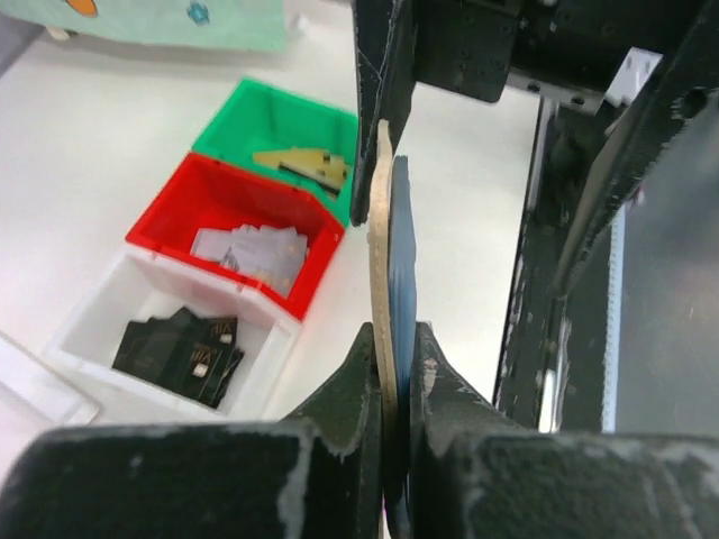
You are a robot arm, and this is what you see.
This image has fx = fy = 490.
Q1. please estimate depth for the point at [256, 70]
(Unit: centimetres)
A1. roughly 69.8 cm

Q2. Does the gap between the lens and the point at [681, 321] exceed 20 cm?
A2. yes

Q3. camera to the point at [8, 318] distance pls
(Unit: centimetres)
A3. roughly 52.5 cm

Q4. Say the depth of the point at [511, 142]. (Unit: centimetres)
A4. roughly 65.7 cm

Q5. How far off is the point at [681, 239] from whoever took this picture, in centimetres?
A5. roughly 58.9 cm

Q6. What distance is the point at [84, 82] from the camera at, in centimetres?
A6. roughly 67.7 cm

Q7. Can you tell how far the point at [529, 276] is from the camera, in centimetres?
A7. roughly 56.0 cm

